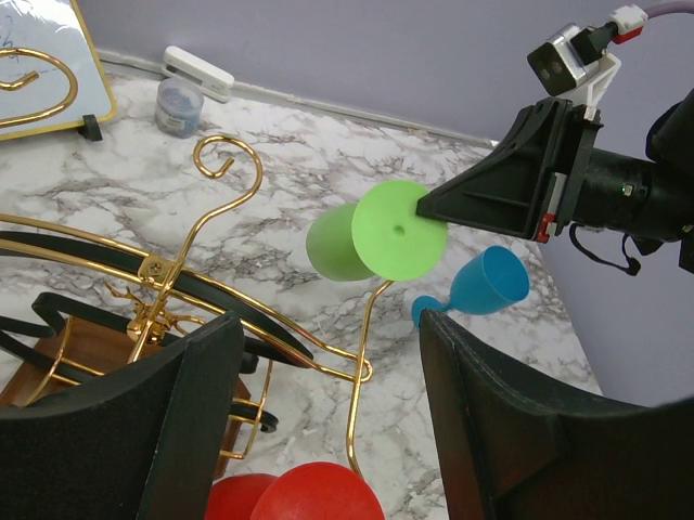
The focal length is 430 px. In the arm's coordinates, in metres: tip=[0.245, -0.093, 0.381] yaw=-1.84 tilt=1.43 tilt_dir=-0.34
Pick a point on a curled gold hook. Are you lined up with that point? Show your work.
Curled gold hook: pixel (177, 265)
Spot straight below the gripper: (169, 447)
Offset right in the picture: about -0.048 m
Offset up in the picture: about 0.048 m
Picture right, in the arm's axes = (cos(yaw), sin(yaw)) = (cos(-1.84), sin(-1.84)) = (-0.266, -0.964)
Picture up, in the arm's axes = (-sin(yaw), cos(yaw)) = (0.964, -0.266)
Move = offset right * picture right + offset up * picture up = -0.048 * (-0.266, -0.964) + 0.048 * (0.964, -0.266) = (0.059, 0.034) m
Target = tip + move = (0.245, -0.093) + (0.059, 0.034) = (0.304, -0.059) m
Distance to move = sqrt(0.059^2 + 0.034^2) = 0.068 m
Lined up (within 0.02 m)? 0.068 >= 0.02, so no
